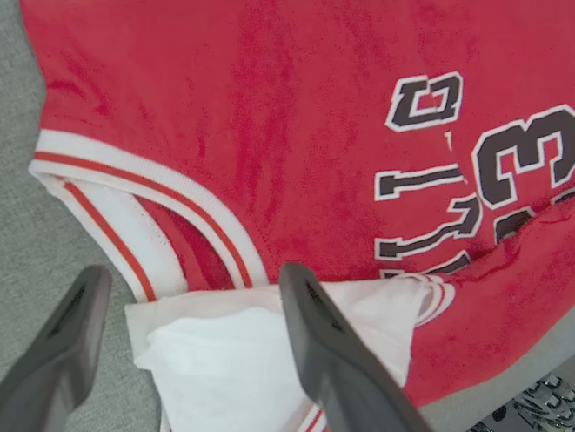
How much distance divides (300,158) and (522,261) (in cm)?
13.9

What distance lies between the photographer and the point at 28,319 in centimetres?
15.7

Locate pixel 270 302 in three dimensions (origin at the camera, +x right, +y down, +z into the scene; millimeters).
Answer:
(-8, 38, 190)

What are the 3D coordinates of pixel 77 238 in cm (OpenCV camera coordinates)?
(-8.6, 1.0, 16.5)

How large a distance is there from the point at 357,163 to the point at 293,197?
1.45 inches

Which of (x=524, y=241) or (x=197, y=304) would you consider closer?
(x=197, y=304)

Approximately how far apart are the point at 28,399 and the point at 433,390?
238 mm

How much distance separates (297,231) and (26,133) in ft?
0.419

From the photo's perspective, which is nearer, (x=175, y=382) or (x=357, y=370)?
(x=357, y=370)

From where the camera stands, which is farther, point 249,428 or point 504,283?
point 504,283

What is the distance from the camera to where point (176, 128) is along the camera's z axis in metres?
0.182

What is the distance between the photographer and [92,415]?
170 millimetres

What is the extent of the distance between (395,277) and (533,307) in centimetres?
9.5

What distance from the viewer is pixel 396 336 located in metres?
0.218

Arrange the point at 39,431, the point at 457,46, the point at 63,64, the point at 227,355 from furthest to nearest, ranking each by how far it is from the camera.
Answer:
the point at 457,46 → the point at 227,355 → the point at 63,64 → the point at 39,431

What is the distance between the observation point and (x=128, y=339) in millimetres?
174

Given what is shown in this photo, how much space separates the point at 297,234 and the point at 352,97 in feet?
0.235

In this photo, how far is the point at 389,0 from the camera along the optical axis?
0.227 metres

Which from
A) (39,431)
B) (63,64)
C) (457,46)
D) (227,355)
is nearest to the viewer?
(39,431)

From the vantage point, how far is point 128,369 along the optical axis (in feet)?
0.573

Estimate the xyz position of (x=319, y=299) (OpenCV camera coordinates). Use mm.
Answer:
(6, 17, 93)

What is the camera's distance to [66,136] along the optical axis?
162 mm

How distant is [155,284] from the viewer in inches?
7.09
